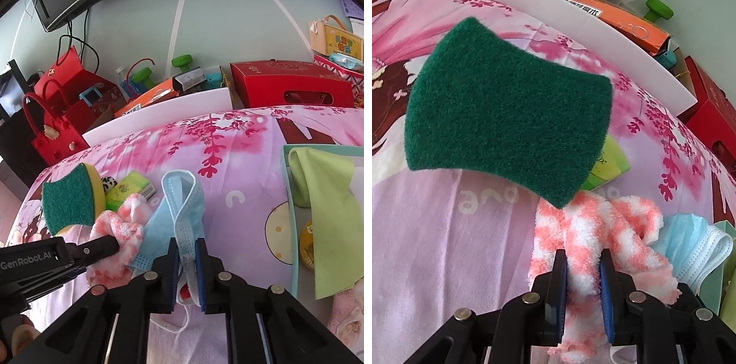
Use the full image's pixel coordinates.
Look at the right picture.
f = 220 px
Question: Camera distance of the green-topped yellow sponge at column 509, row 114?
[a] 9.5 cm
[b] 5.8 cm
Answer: [a] 9.5 cm

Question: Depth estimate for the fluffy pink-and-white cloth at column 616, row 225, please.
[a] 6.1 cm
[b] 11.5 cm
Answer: [b] 11.5 cm

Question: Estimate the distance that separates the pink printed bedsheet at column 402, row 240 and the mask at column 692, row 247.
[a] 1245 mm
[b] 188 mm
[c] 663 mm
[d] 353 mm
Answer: [b] 188 mm

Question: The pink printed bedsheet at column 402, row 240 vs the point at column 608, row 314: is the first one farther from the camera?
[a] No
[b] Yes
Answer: [b] Yes

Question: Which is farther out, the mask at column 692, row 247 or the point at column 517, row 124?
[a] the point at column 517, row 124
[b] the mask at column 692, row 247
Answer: [b] the mask at column 692, row 247

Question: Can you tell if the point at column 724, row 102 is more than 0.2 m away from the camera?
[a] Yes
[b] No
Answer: [a] Yes

